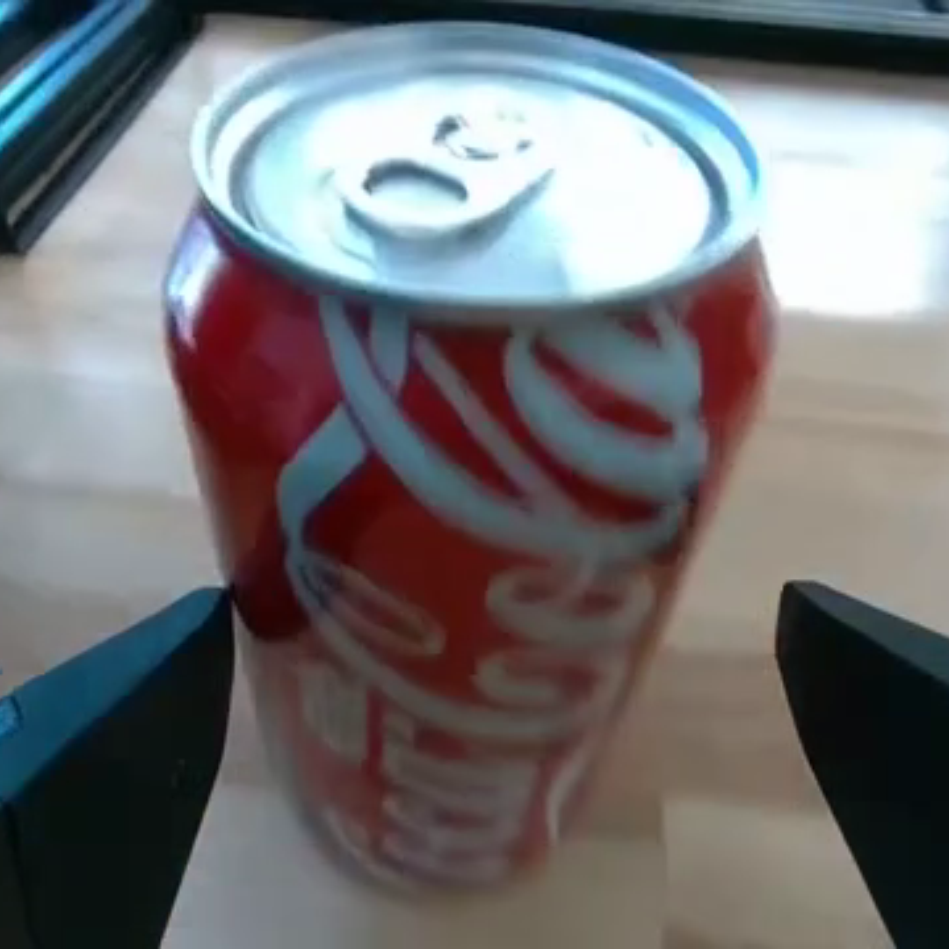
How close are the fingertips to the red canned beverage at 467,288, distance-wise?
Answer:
It's 0.056 metres.
